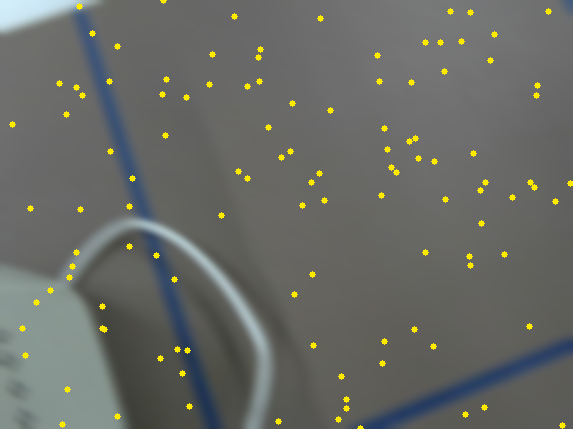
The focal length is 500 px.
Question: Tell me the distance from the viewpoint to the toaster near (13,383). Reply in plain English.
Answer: 21.9 cm or so.

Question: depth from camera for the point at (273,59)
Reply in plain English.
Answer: I'd estimate 42.6 cm.

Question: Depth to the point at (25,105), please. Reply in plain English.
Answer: Close to 41.5 cm.

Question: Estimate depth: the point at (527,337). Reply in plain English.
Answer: Depth: 36.9 cm.

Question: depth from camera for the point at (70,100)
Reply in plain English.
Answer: Approximately 41.6 cm.

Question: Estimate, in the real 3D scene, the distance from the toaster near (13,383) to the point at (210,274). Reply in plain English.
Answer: About 16.1 cm.

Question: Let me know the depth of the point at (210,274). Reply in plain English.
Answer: It's 36.3 cm away.

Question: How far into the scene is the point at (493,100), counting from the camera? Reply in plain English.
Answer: It's 41.6 cm away.

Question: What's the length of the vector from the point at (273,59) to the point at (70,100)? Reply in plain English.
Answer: 16.9 cm or so.

